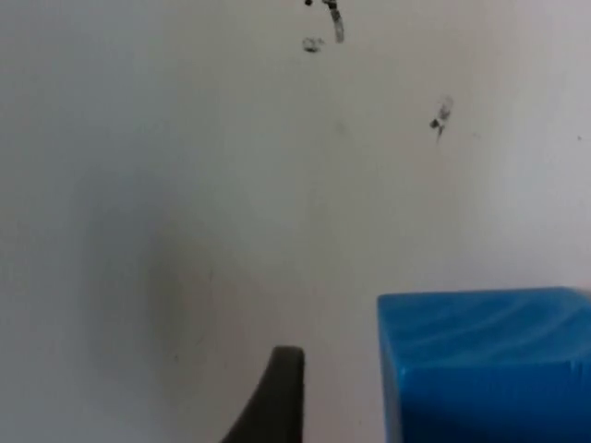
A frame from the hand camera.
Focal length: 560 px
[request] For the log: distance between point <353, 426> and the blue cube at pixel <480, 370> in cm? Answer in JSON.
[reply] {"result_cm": 7.3}
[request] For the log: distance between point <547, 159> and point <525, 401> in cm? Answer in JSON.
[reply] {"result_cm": 7.5}
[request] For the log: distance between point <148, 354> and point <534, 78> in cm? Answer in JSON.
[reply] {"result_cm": 13.2}
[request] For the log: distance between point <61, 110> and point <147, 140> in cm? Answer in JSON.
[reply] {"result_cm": 2.6}
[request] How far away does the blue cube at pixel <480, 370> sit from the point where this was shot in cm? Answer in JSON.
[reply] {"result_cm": 10.2}
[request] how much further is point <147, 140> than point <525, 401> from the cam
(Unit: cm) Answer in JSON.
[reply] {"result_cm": 5.7}
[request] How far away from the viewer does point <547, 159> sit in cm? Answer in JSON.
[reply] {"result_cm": 15.1}
